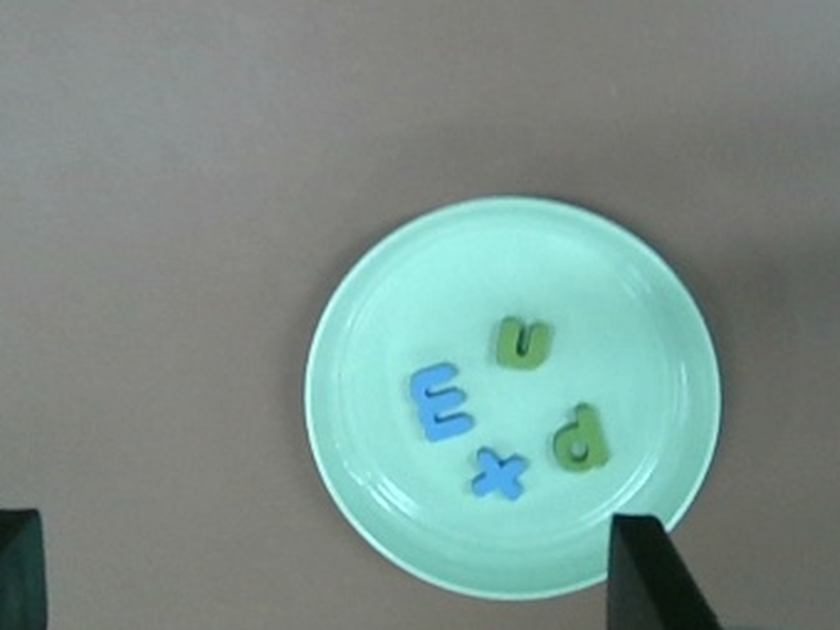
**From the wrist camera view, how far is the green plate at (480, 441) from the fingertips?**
33.5 cm

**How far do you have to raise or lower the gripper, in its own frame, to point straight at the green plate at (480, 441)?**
down by 8.6 cm

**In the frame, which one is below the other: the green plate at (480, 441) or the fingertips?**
the fingertips

